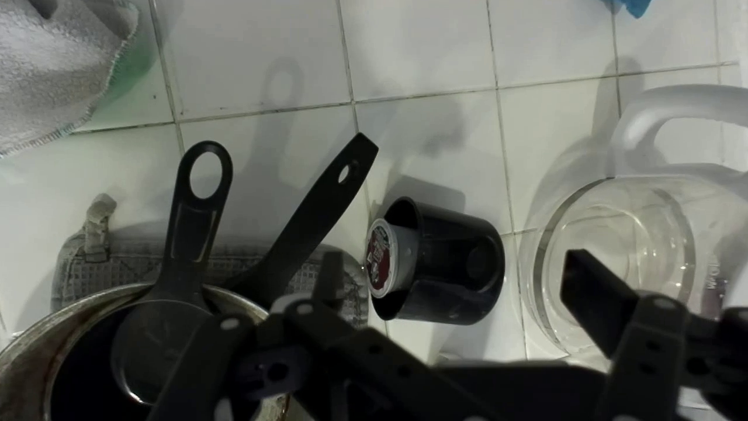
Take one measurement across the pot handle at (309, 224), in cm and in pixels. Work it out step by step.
Actual size ~ 10.7 cm
Edges: (246, 297), (377, 147)
Size in pixels = sqrt((377 - 246)**2 + (297 - 147)**2) = 199 px
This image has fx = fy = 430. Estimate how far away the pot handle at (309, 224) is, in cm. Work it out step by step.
Distance = focal length * actual size / size in pixels = 430 * 10.7 / 199 = 23.1 cm
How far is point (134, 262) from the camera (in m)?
0.251
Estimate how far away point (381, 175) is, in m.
0.298
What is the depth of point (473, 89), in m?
0.312
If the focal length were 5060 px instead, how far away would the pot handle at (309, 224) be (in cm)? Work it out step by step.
Distance = focal length * actual size / size in pixels = 5060 * 10.7 / 199 = 272.1 cm
